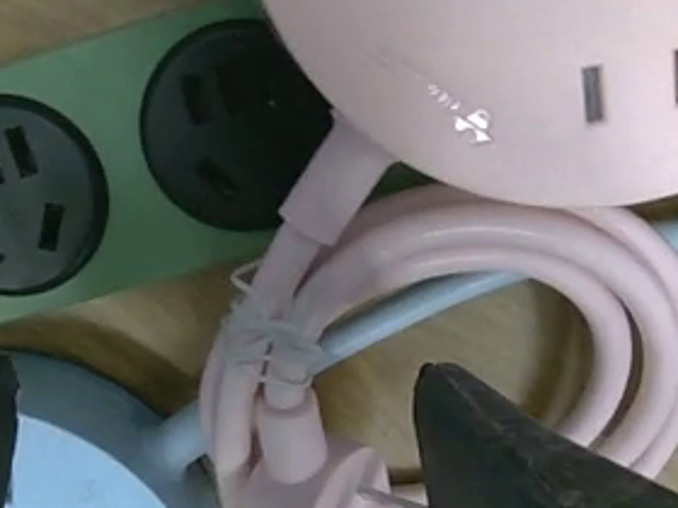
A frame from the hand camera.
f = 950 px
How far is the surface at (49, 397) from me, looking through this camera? 0.188 m
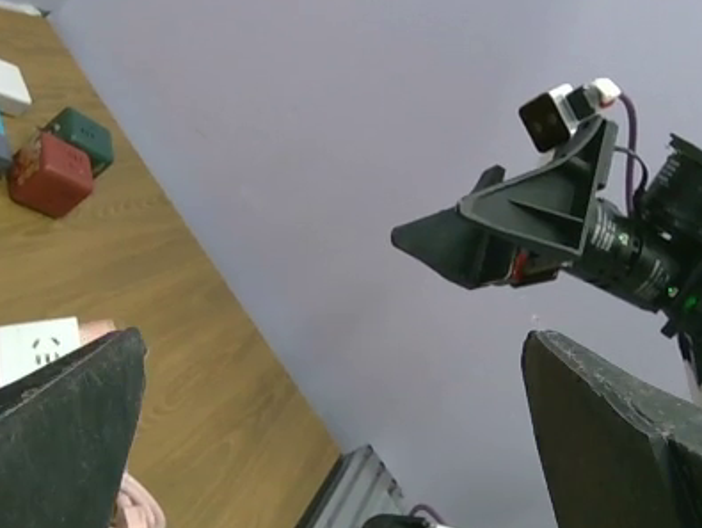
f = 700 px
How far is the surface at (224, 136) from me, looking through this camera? 0.936 m
